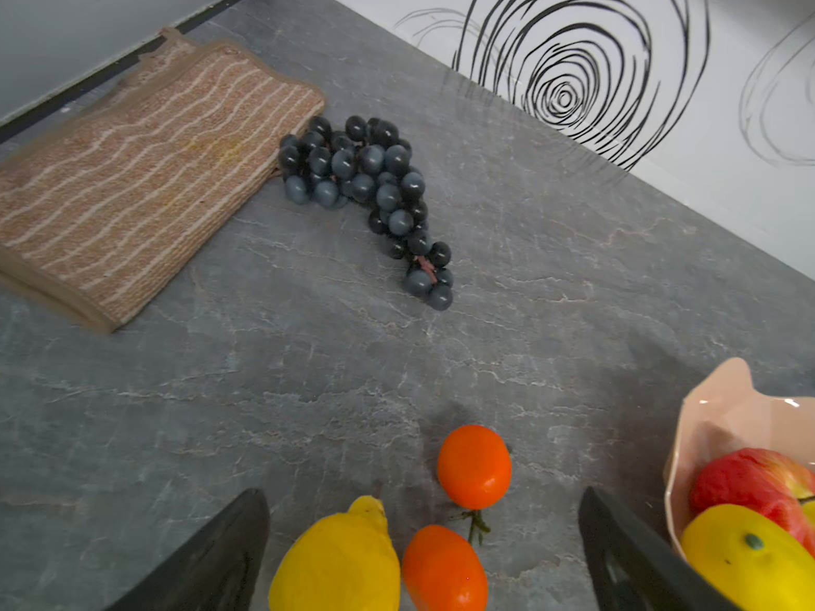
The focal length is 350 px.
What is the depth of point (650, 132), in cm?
49.7
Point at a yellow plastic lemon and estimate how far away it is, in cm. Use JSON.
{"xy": [335, 560], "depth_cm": 14.4}
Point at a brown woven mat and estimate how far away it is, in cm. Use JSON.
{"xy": [108, 170], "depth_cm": 22.3}
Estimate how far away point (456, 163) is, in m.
0.367
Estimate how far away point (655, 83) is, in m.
0.457
